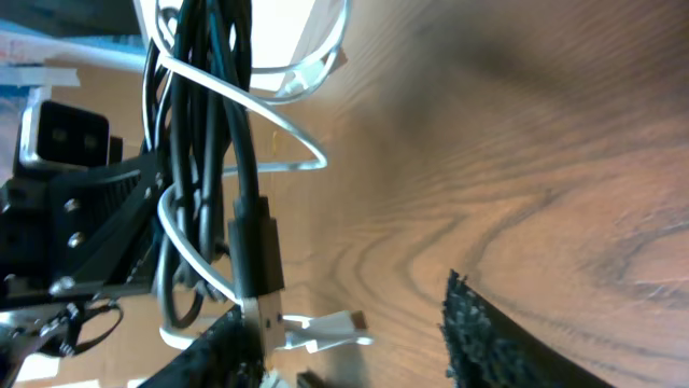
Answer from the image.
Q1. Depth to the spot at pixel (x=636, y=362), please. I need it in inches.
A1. ~6.0 in

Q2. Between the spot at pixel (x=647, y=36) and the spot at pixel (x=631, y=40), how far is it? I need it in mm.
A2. ~6 mm

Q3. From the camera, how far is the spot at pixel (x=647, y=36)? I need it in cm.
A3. ~15.6 cm

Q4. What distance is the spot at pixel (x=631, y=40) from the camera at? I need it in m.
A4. ~0.162 m

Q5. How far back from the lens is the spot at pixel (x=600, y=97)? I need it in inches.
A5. ~6.8 in

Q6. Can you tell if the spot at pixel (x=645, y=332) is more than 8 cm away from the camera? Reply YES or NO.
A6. YES

